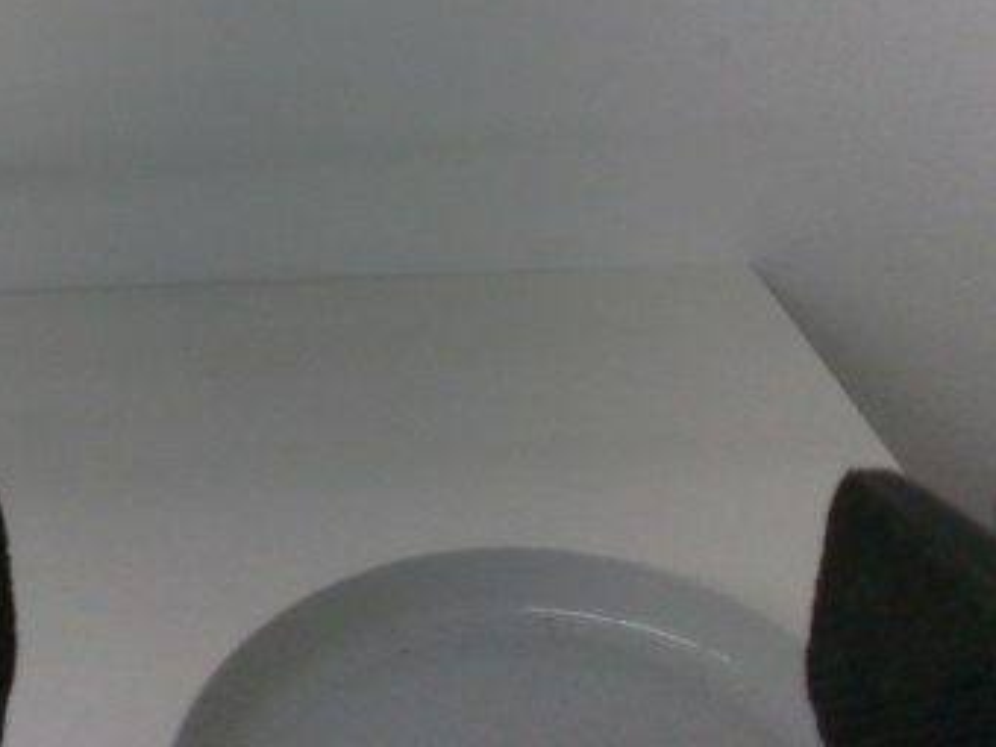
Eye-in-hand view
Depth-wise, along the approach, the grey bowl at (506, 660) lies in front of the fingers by 8.8 inches.
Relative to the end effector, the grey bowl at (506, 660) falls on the right.
